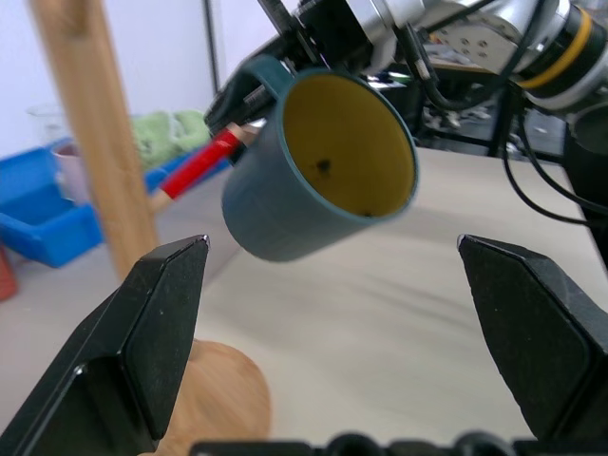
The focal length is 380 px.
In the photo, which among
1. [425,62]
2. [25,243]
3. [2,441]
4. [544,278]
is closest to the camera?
[2,441]

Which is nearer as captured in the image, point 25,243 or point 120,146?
point 120,146

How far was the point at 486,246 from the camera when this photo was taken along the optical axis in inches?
3.50

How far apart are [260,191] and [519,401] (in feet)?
0.437

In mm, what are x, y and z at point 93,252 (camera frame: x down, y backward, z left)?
(29, -464, 263)

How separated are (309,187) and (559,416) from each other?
0.113m

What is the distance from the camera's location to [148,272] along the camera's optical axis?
7.4 cm

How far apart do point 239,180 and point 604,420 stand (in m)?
0.167

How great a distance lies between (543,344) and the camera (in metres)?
0.068

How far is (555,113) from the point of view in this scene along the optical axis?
297mm

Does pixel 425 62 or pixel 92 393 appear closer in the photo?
pixel 92 393

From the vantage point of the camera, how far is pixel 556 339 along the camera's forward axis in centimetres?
6.5

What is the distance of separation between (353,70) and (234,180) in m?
0.099

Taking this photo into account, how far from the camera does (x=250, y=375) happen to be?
306 mm

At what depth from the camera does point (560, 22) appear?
249mm

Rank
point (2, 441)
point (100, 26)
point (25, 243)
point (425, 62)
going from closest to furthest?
point (2, 441)
point (100, 26)
point (425, 62)
point (25, 243)

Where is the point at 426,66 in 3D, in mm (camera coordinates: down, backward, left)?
(-93, -212, -70)

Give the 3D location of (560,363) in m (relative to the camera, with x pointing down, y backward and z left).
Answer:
(0.023, -0.064, -0.044)

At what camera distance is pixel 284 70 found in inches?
7.59

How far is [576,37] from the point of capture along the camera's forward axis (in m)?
0.253

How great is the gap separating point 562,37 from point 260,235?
24.9 cm

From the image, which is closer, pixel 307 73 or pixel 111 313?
pixel 111 313

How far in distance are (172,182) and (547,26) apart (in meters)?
0.263
